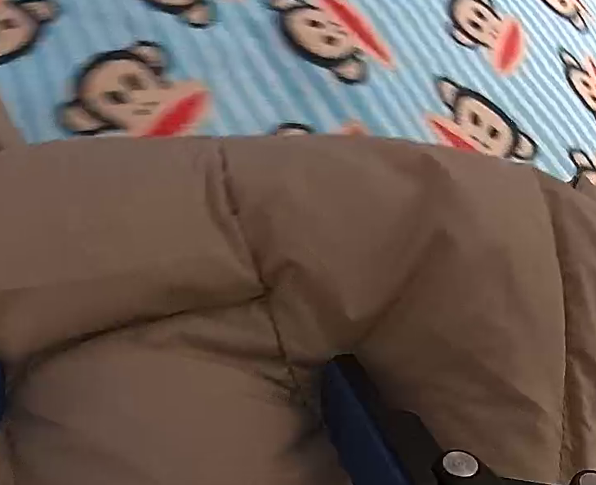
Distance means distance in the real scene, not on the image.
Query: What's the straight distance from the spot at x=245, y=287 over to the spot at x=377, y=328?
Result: Approx. 1.4 in.
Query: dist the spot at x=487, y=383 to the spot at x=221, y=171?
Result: Approx. 3.2 in.
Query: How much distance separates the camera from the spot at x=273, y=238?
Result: Approx. 4.5 in.
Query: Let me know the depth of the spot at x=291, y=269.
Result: Approx. 4.6 in.
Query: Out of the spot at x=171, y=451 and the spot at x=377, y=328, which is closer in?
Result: The spot at x=171, y=451.
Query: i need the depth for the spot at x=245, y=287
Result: Approx. 4.5 in.
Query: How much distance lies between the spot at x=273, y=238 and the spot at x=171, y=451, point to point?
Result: Approx. 2.0 in.
